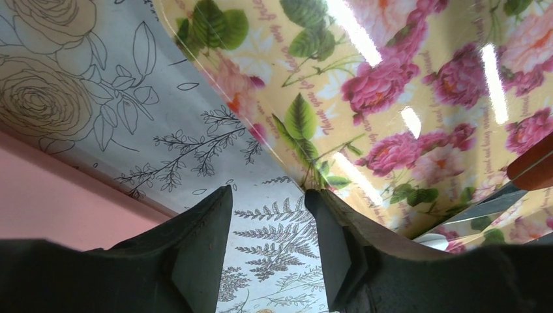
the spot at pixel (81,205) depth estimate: 14 centimeters.
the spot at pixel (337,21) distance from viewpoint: 11 centimeters.
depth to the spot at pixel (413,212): 20 centimeters.
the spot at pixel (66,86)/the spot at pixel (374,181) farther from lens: The spot at pixel (374,181).
